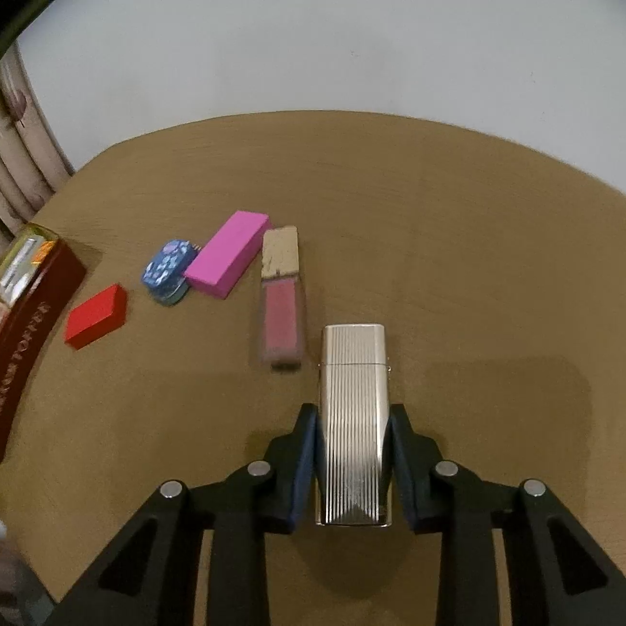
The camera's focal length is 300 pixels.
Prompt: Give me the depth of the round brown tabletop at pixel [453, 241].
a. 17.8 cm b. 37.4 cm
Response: a.

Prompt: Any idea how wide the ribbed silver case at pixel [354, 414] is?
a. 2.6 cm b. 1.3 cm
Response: a.

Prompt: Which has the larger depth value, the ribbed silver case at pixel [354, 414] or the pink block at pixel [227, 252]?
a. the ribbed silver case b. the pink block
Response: b.

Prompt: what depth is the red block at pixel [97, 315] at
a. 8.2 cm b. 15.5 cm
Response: b.

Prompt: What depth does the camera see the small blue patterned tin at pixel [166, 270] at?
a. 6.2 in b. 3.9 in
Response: a.

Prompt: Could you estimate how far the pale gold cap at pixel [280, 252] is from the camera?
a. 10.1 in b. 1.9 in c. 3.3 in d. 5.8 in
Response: d.

